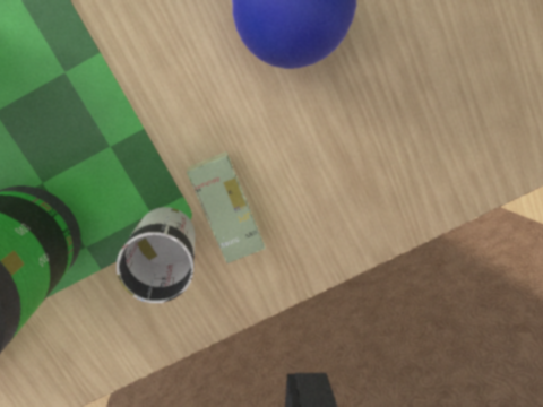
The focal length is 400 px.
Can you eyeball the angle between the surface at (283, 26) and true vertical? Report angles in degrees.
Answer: 55 degrees
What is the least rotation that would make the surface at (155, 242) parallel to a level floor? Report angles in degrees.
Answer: 0 degrees
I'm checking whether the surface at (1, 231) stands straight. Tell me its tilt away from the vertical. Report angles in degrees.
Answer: 0 degrees
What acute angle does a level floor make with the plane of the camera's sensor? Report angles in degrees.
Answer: 17 degrees
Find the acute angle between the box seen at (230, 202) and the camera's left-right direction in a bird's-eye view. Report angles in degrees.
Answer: 70 degrees
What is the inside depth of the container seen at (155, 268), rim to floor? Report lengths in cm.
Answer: 4 cm
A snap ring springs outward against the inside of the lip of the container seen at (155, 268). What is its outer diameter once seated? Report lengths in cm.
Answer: 3 cm
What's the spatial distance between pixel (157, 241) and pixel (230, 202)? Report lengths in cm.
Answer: 5 cm
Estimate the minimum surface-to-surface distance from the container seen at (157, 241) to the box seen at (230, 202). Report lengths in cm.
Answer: 1 cm
